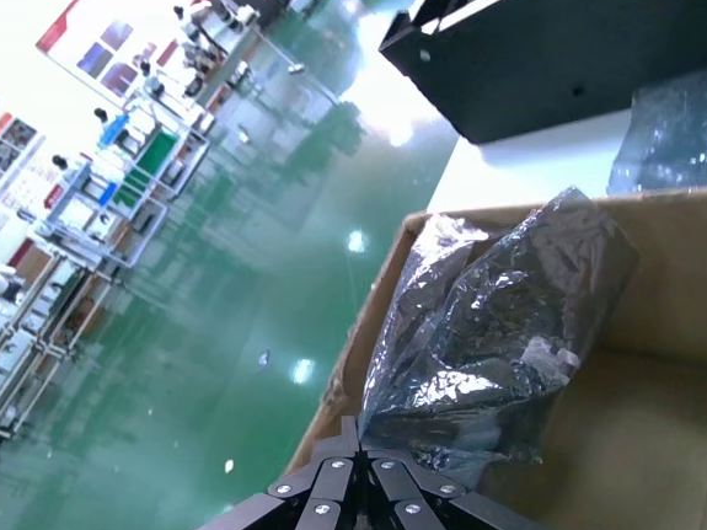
In the depth comparison of the point at 122,68 and the point at 273,449, the closer one is the point at 273,449.
The distance from the camera to the point at 234,194 is 14.0 feet.
The point at 5,78 is at a depth of 21.0 feet.
Relative to the camera, the point at 122,467 sits at a depth of 9.4 feet.
Relative to the camera, the point at 36,261 sits at a depth of 20.3 feet.
Measured from the camera, the point at 690,201 is 0.6 feet away.
